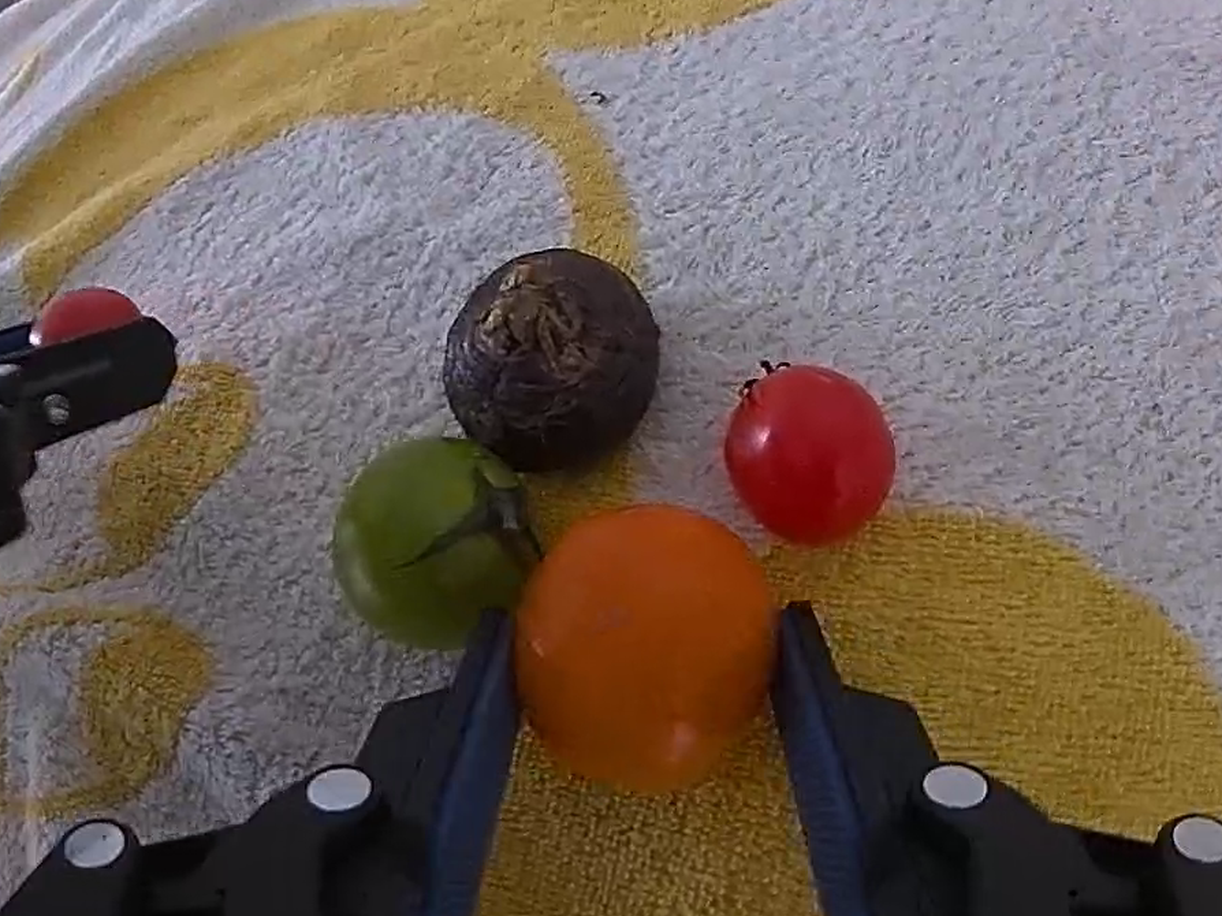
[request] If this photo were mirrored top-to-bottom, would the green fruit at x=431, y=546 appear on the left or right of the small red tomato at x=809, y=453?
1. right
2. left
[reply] 2
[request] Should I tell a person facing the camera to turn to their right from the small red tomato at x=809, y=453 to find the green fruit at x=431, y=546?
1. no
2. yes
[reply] 2
